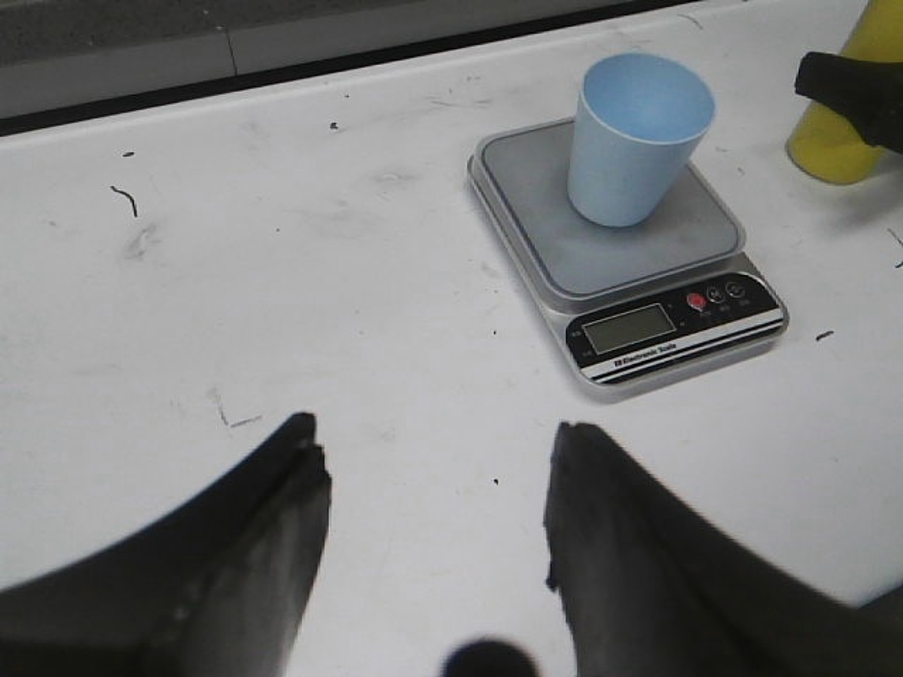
Which way should a virtual pan shift the view, right or left, so that the scale near (651,303) drifts toward the centre?
right
Trimming one side off the image so that the pale blue cup stays in, which side goes, the left or right?
left
